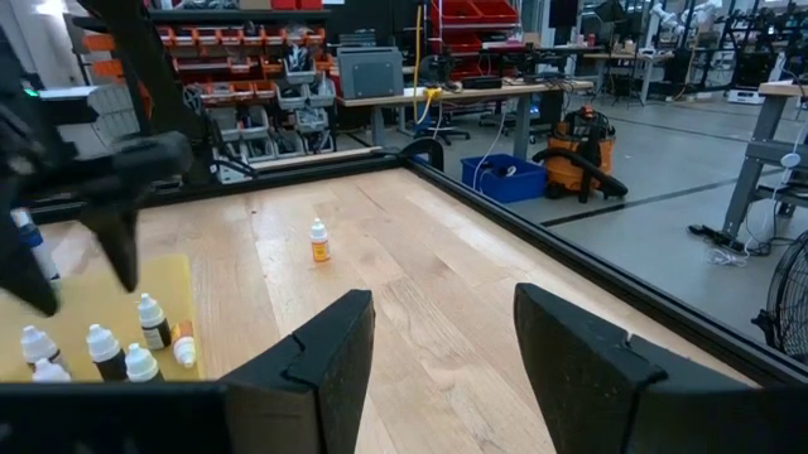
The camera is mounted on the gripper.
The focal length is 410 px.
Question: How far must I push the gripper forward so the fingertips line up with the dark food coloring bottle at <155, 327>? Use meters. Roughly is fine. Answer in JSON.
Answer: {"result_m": 0.17}

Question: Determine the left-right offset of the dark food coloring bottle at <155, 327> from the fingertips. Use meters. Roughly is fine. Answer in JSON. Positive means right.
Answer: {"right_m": -0.21}

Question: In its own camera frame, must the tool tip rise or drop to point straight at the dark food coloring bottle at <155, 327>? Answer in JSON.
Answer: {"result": "down"}

